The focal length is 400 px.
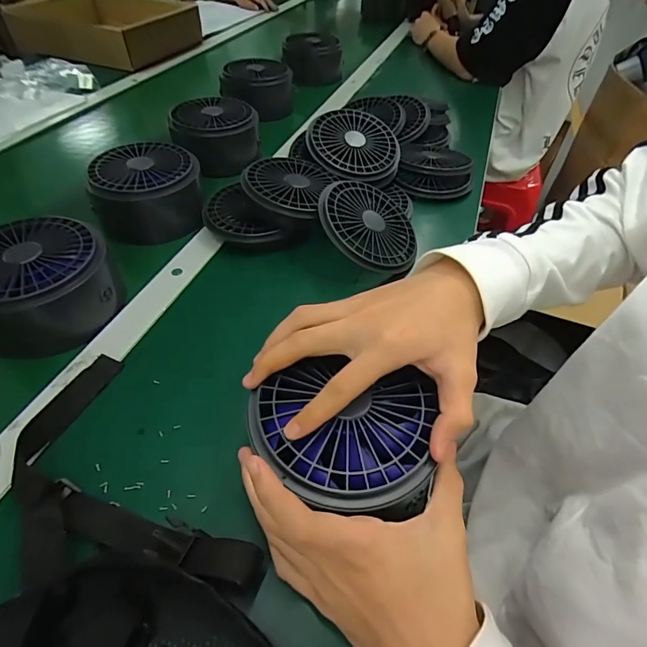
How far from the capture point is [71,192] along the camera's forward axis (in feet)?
2.445

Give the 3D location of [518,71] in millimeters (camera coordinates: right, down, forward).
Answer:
(432, -560, 896)

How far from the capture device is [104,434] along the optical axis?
324 mm

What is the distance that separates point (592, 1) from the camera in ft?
2.671

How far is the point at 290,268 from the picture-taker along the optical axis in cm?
48.4

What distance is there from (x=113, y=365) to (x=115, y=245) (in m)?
0.181

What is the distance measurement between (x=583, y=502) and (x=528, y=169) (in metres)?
1.033

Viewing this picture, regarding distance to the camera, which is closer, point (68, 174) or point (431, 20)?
point (68, 174)

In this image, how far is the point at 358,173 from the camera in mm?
544

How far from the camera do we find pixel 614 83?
4.102 feet

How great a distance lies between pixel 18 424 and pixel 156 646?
20.3cm

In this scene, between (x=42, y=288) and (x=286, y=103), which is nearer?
(x=42, y=288)

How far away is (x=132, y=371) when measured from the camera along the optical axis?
1.208 feet

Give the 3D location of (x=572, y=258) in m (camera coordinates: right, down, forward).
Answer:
(0.202, -0.053, 0.328)

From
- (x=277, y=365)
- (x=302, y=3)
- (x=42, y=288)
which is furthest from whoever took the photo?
(x=302, y=3)

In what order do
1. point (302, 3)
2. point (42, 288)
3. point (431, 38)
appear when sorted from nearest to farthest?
1. point (42, 288)
2. point (431, 38)
3. point (302, 3)

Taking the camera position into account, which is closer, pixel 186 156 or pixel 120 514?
pixel 120 514

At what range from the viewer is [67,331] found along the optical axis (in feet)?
1.291

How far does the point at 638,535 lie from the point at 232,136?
604mm

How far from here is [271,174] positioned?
49.0cm

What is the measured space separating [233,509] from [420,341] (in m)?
0.186

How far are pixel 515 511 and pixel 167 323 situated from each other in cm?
40.5

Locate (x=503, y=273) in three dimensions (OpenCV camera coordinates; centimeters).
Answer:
(13.4, -3.7, 30.1)
